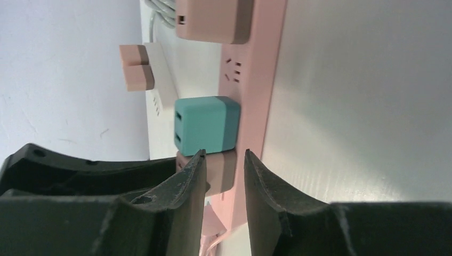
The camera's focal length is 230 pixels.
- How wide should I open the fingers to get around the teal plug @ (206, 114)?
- ~4.9 centimetres
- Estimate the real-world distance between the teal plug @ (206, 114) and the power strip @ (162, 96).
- ~24.5 centimetres
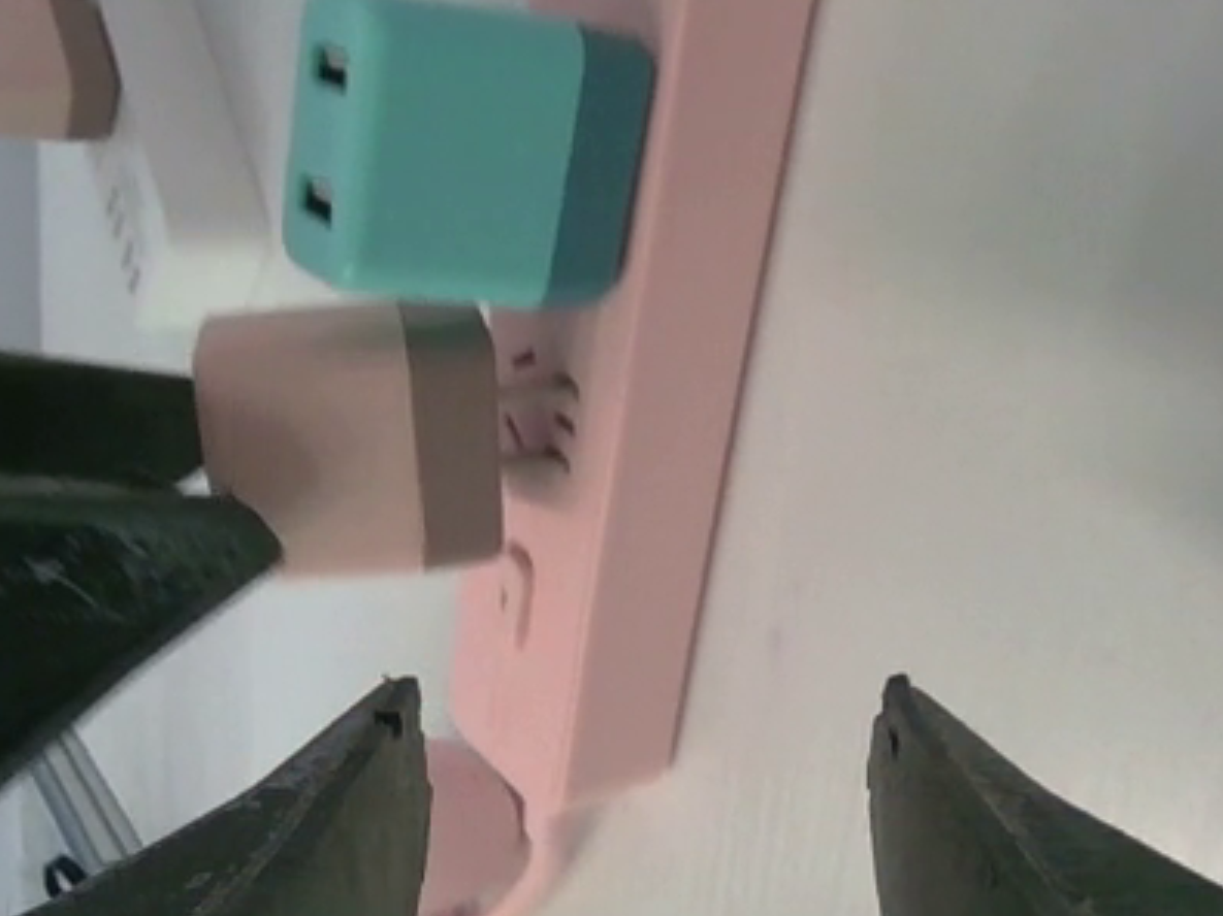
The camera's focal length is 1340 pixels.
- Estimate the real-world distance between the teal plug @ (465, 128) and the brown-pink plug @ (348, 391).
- ~4.2 centimetres
